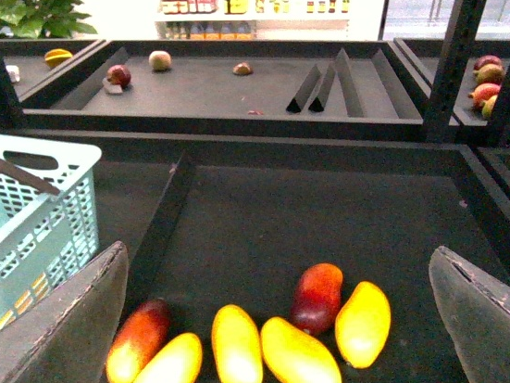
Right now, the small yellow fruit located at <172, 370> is 0.40 m from the gripper tips.
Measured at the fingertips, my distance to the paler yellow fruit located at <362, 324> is 0.43 m.
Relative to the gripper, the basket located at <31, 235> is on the left.
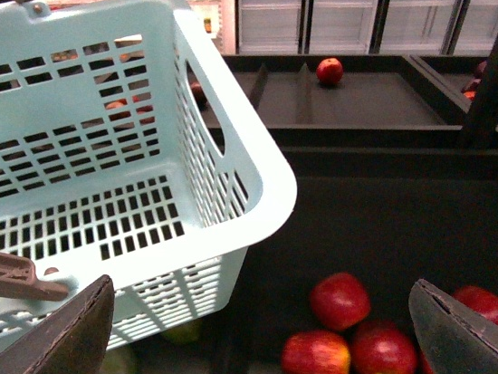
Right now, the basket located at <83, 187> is 0.37 m from the gripper tips.
